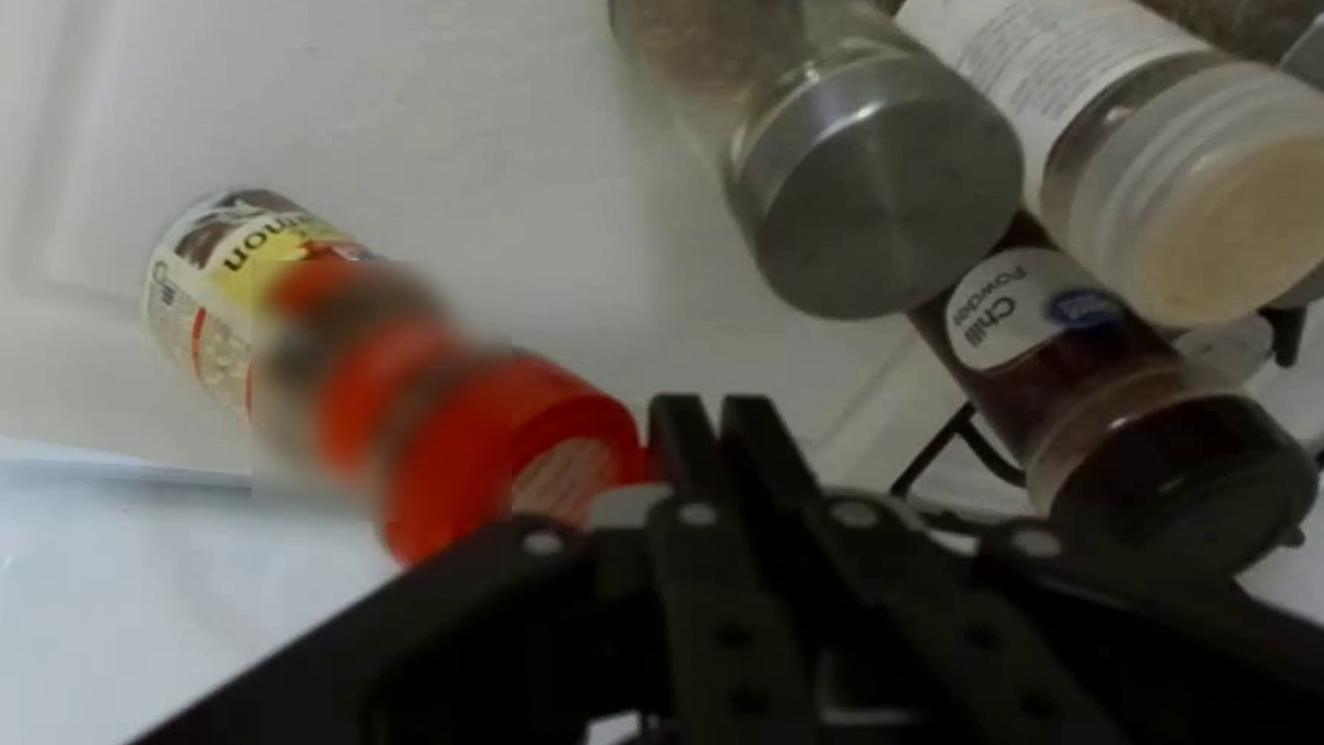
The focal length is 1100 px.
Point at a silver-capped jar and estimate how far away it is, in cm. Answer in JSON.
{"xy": [814, 112], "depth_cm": 16.9}
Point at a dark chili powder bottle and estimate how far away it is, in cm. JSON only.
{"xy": [1098, 397], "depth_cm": 23.3}
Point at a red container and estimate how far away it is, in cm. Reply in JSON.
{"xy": [500, 457], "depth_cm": 16.7}
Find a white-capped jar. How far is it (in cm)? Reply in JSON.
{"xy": [1175, 157], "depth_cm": 17.8}
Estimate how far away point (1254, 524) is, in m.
0.225
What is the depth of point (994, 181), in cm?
17.4
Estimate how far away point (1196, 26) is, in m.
0.218
